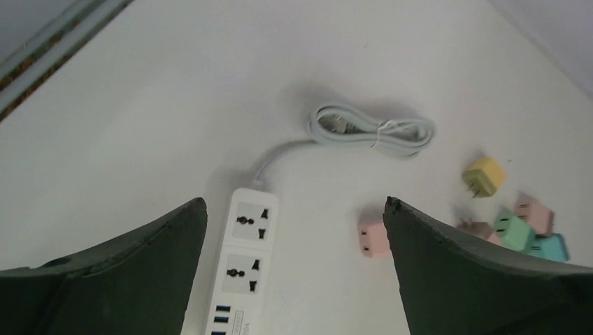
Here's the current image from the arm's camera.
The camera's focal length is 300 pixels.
Input: Nudge the pink plug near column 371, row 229 a little leftward in the picture: are the white plastic power strip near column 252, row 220 and the pink plug then closer together or further apart? Return JSON.
Output: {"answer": "closer together"}
Input: If the pink plug and the white plastic power strip traded places, would the pink plug then be on the left or right of the white plastic power strip in the photo? Return JSON.
Output: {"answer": "left"}
